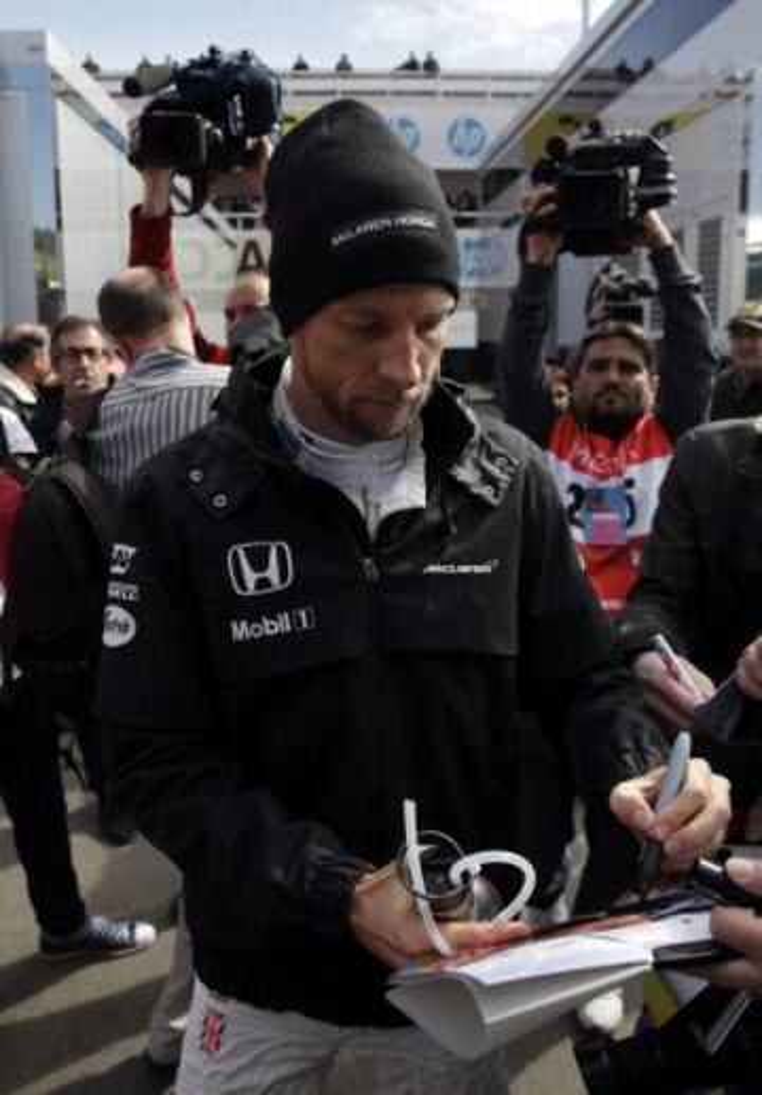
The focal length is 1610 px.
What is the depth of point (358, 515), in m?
1.427
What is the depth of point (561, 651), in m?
1.526
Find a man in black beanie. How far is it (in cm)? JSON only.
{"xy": [354, 642], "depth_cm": 141.1}
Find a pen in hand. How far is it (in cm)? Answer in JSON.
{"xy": [661, 805], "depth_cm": 131.4}
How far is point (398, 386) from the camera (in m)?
1.379
